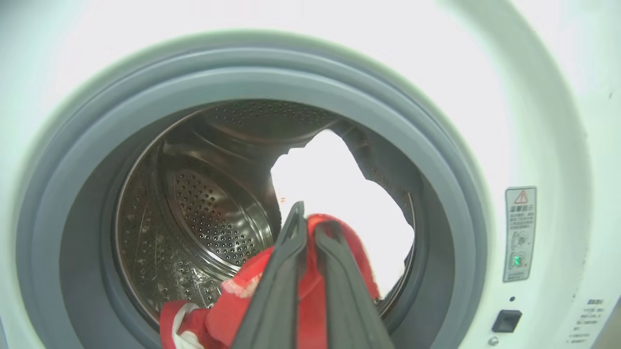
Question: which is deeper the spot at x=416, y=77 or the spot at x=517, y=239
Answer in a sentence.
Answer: Of the spot at x=416, y=77 and the spot at x=517, y=239, the more distant from the viewpoint is the spot at x=517, y=239.

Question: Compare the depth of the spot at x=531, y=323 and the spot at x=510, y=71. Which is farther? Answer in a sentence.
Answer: Comparing how far the spot at x=531, y=323 and the spot at x=510, y=71 are from the camera, the farther is the spot at x=531, y=323.

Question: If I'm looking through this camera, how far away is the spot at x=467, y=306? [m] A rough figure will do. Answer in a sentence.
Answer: From the viewpoint of this photo, the spot at x=467, y=306 is 0.17 metres away.

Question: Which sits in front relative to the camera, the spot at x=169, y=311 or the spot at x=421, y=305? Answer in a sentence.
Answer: Checking the spot at x=169, y=311 against the spot at x=421, y=305, the one with less depth is the spot at x=421, y=305.

